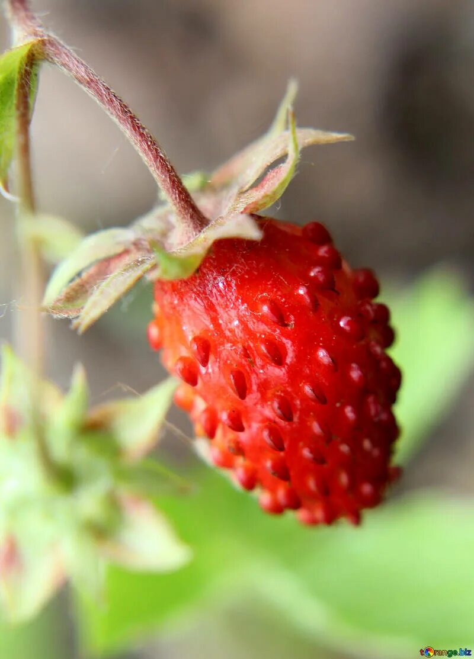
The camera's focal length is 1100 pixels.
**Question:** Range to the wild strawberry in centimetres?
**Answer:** That's 4.6cm.

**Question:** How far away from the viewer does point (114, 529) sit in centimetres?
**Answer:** The depth is 6.0cm.

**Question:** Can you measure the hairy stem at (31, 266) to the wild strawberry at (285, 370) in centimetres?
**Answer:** It's about 1.8cm.

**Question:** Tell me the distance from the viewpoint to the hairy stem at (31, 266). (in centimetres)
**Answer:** It's about 5.8cm away.

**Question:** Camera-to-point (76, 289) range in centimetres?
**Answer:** Close to 4.6cm.

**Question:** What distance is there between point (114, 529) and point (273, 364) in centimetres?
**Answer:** About 1.9cm.

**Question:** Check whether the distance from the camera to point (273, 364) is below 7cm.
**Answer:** Yes.

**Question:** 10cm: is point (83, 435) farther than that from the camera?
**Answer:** No.

